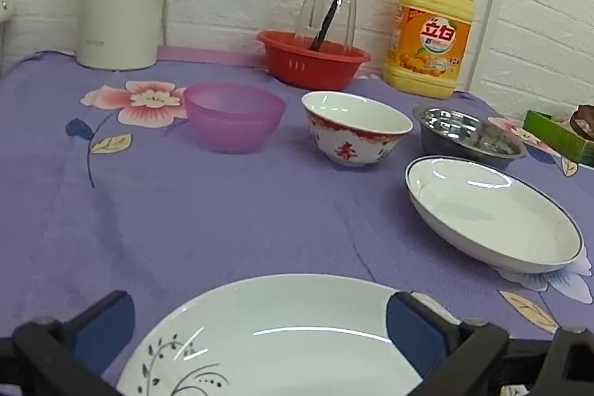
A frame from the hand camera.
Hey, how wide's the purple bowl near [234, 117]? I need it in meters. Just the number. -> 0.087
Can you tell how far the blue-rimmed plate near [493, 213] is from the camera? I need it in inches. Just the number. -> 15.2
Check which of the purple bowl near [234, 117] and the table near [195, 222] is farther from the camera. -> purple bowl
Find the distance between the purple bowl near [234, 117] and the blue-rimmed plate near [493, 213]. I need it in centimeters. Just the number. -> 25.6
